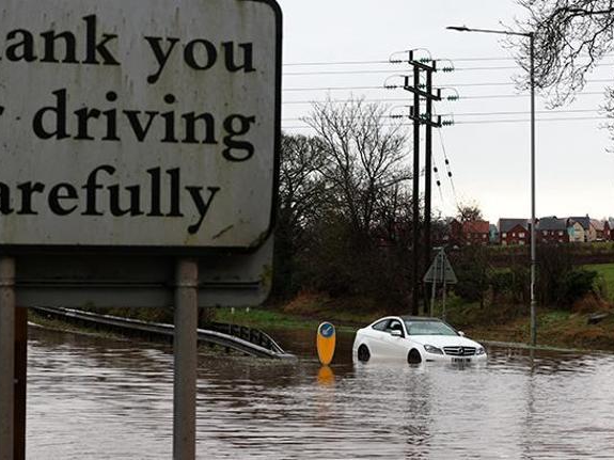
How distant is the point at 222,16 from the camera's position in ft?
11.7

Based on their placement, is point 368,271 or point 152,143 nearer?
point 152,143

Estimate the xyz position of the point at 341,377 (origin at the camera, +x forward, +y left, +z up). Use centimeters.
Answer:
(2500, -67, -290)

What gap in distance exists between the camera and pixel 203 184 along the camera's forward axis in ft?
11.8

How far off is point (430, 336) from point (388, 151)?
43.9 meters

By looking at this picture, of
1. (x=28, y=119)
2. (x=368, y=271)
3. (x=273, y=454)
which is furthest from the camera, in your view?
(x=368, y=271)

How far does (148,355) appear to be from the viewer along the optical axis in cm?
3055

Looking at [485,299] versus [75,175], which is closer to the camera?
[75,175]

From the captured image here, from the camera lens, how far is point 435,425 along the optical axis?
54.4 feet

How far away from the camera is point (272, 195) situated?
3643mm

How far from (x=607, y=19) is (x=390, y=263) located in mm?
27788

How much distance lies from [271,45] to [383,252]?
6000cm

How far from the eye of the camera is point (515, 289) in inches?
2078

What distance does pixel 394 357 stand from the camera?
1179 inches

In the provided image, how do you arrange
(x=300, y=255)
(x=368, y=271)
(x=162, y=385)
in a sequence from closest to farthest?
(x=162, y=385) → (x=368, y=271) → (x=300, y=255)

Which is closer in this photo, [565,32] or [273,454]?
[273,454]

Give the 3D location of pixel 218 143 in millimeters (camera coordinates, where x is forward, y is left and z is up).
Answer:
(3590, 251, 245)

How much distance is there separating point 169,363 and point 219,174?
2494cm

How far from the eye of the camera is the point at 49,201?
3498mm

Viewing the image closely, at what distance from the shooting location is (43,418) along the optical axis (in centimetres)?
1654

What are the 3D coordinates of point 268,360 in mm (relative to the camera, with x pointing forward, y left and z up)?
(28974, 879, -2978)

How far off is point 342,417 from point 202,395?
3809mm

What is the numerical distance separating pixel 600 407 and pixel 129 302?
54.8ft
